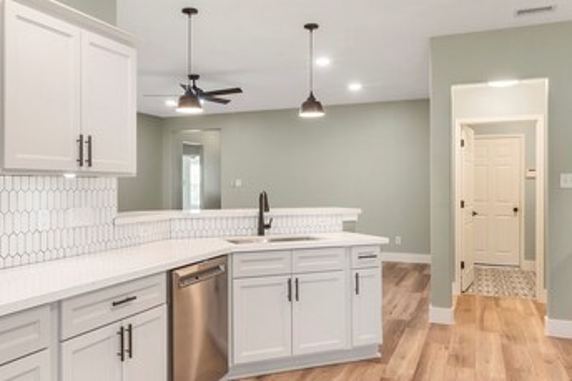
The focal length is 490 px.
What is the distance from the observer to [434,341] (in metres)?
4.38

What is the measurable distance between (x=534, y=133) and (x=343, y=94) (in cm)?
289

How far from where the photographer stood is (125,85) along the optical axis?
283 centimetres

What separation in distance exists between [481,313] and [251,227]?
2.81 meters

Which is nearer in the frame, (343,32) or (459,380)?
(459,380)

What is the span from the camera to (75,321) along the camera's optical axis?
6.72 feet

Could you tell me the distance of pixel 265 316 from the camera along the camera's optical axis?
11.4 ft

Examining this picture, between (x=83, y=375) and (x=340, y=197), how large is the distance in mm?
6832

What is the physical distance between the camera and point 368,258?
12.6ft

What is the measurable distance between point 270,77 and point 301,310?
12.7 feet

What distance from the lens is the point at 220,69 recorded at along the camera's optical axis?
241 inches

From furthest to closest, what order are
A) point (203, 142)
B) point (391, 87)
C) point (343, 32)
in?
point (203, 142)
point (391, 87)
point (343, 32)

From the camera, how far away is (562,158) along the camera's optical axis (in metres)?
4.54

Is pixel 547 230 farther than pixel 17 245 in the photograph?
Yes

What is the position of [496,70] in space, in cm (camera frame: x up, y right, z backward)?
(112, 194, -469)

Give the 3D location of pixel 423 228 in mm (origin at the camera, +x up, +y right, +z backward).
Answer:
(-613, 2207, -8224)

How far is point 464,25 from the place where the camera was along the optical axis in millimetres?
4547

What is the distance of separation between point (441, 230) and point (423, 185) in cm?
343

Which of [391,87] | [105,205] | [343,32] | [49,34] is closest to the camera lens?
[49,34]

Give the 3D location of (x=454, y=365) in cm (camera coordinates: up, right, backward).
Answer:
(-130, 125, -382)

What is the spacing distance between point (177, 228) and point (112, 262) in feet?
3.87

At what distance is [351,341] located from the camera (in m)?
3.77
